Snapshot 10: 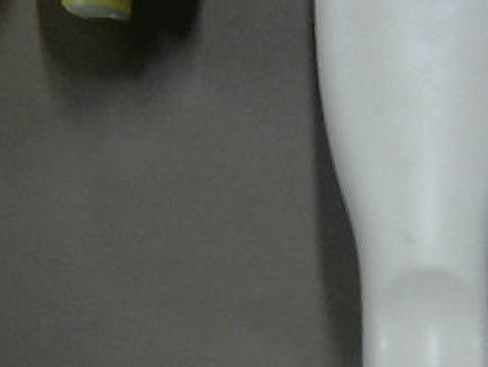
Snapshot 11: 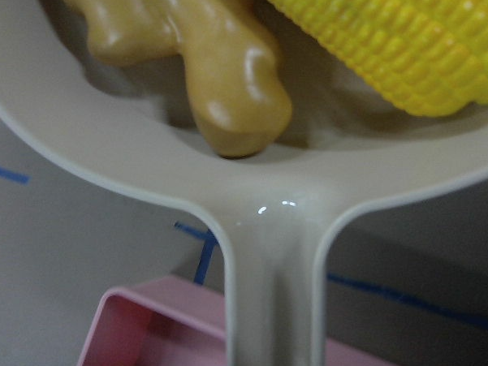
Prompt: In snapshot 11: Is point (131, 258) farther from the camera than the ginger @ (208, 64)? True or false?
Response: True.

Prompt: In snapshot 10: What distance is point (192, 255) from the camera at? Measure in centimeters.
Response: 24.2

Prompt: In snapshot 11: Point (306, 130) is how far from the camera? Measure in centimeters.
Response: 16.3

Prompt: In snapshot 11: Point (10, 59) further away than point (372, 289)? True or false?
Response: False.

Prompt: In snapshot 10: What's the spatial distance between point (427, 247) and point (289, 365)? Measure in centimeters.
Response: 12.2

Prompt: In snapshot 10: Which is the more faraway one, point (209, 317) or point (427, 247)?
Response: point (209, 317)

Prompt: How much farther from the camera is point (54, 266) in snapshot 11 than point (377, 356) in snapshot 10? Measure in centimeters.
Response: 28.2

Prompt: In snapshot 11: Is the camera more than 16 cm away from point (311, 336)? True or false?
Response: False.

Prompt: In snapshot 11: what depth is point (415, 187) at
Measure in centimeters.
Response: 10.3

